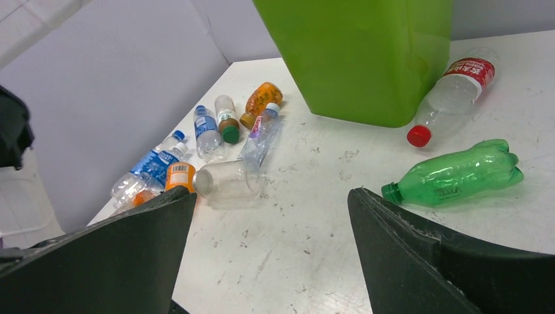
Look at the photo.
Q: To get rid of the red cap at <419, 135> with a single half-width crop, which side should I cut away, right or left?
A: Right.
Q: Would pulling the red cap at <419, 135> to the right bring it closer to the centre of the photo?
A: No.
